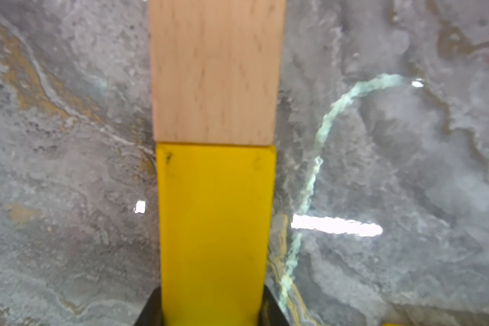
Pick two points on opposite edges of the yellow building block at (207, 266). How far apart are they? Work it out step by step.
Actual span ≈ 2.9 cm
Opposite edges: (161, 266), (265, 266)
Span in the image = 265 - 161 = 104 px
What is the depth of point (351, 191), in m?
0.083
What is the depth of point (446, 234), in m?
0.087
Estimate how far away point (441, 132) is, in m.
0.077
